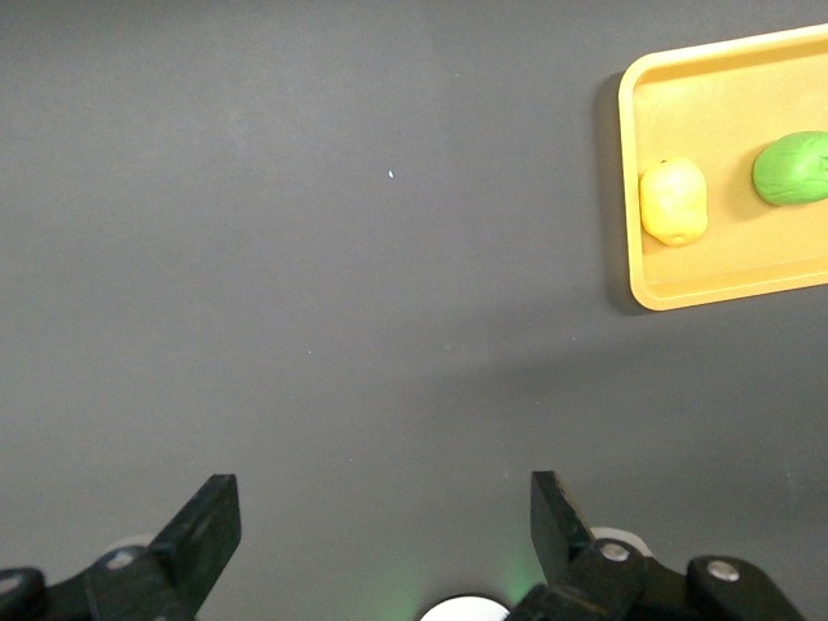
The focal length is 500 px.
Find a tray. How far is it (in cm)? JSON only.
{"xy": [712, 104], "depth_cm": 53.2}
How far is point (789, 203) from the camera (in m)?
0.53
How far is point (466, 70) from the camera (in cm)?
52.0
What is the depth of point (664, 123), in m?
0.54
